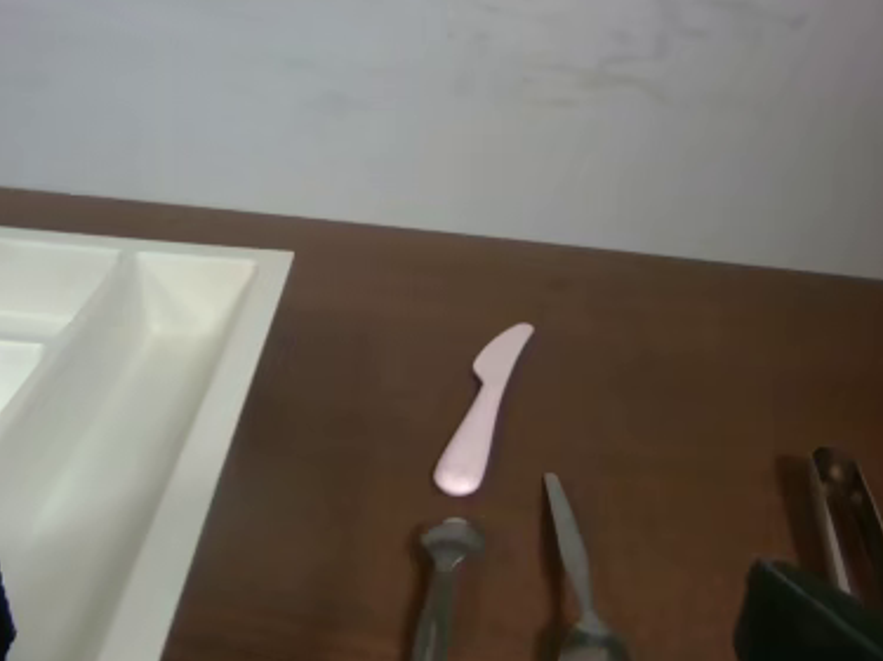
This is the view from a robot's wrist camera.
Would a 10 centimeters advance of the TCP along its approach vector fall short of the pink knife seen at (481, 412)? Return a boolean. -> true
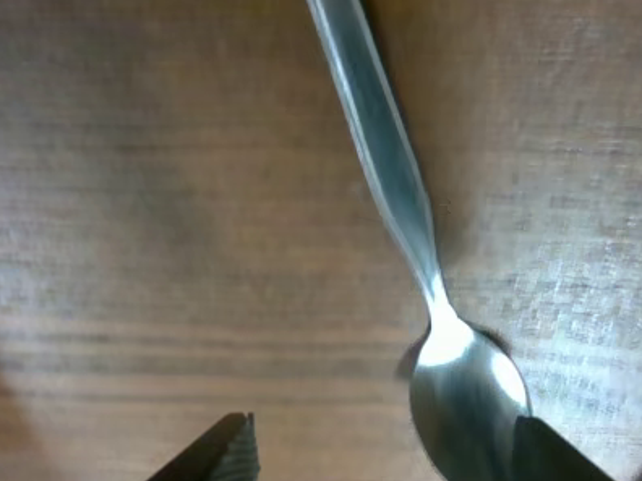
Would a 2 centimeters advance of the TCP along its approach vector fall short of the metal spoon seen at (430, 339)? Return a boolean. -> true
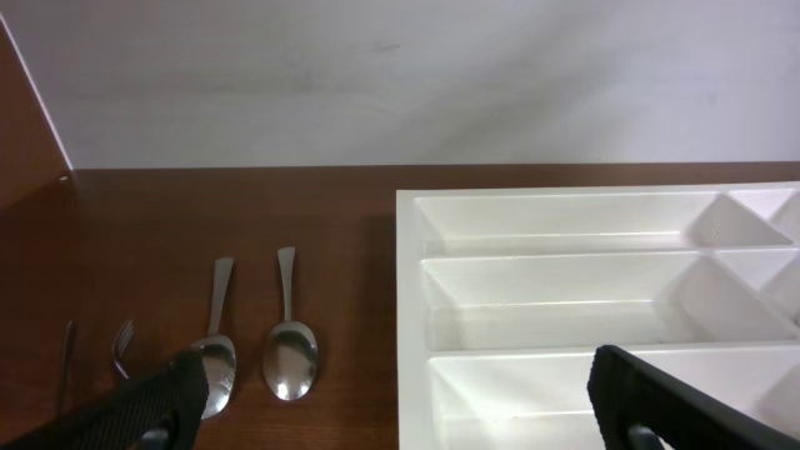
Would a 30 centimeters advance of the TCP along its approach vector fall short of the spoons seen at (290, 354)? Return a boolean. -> false
